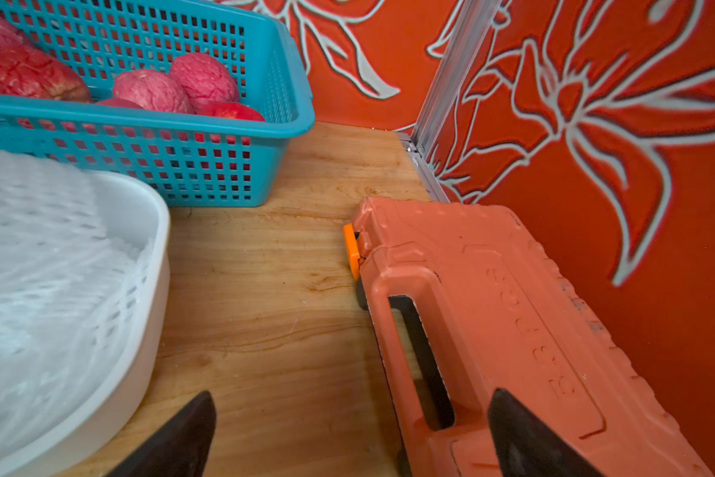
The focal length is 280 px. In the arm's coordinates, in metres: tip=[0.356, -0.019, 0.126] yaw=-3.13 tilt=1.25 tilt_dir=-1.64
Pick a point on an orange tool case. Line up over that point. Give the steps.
Orange tool case: at (503, 304)
Going straight down, the gripper lands at: (310, 465)
Gap right in the image: about 0.133 m
Gap up in the image: about 0.093 m
Image right, in the arm's axes = (cos(yaw), sin(yaw)) = (cos(-3.13), sin(-3.13)) = (-1.000, -0.012)
Image up, in the arm's axes = (-sin(yaw), cos(yaw)) = (0.012, -1.000)
Move = gap right * image right + gap up * image up = 0.133 * (-1.000, -0.012) + 0.093 * (0.012, -1.000) = (-0.132, -0.095) m
Goal = tip + move = (0.356, -0.019) + (-0.132, -0.095) = (0.224, -0.114) m
Length of the move = sqrt((-0.132)^2 + (-0.095)^2) = 0.163 m
Lined up to begin with (within 0.02 m)? 0.163 >= 0.02, so no
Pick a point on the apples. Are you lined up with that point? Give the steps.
Apples: at (152, 89)
Going straight down, the gripper lands at: (310, 465)
Gap right in the image: about -0.191 m
Gap up in the image: about 0.252 m
Image right, in the arm's axes = (cos(yaw), sin(yaw)) = (cos(-3.13), sin(-3.13)) = (-1.000, -0.012)
Image up, in the arm's axes = (-sin(yaw), cos(yaw)) = (0.012, -1.000)
Move = gap right * image right + gap up * image up = -0.191 * (-1.000, -0.012) + 0.252 * (0.012, -1.000) = (0.194, -0.250) m
Goal = tip + move = (0.356, -0.019) + (0.194, -0.250) = (0.550, -0.269) m
Length of the move = sqrt(0.194^2 + (-0.250)^2) = 0.316 m
Lined up (within 0.02 m)? 0.316 >= 0.02, so no
